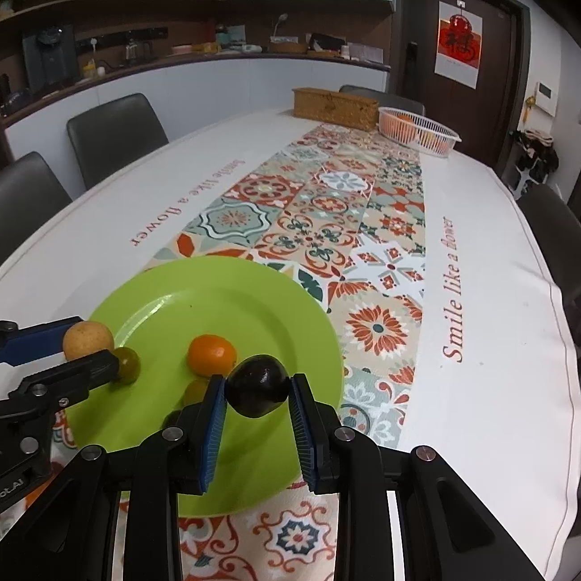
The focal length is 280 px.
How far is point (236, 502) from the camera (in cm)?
13.3
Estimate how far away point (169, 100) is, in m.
0.976
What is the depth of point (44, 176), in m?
0.565
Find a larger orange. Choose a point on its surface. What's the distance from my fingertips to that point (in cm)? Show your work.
Where the fingertips would meet: at (260, 383), depth ≈ 12.9 cm
Larger orange: at (210, 355), depth ≈ 18.6 cm
Ahead = object depth - fingertip depth = 18.6 - 12.9 = 5.7 cm
Right of the fingertips ≈ -3.4 cm
Down from the fingertips ≈ -0.3 cm
Distance = √(ahead² + right² + down²) = √(5.7² + (-3.4)² + (-0.3)²) = 6.6 cm
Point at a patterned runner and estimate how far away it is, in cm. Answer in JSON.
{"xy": [332, 212], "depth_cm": 34.7}
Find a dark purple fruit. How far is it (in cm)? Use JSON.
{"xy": [257, 386], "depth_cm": 10.8}
